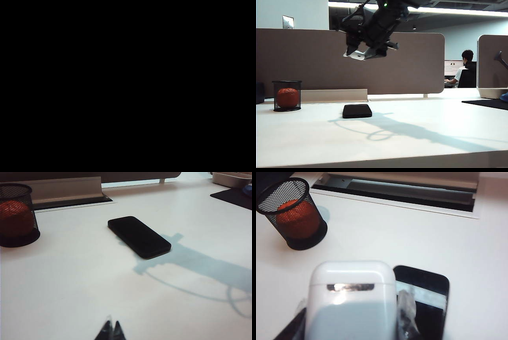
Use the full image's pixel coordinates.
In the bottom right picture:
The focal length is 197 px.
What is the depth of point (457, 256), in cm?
30.0
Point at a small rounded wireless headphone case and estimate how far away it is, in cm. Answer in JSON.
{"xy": [351, 305], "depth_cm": 8.9}
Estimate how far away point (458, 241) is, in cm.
31.7
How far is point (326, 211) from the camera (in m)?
0.43
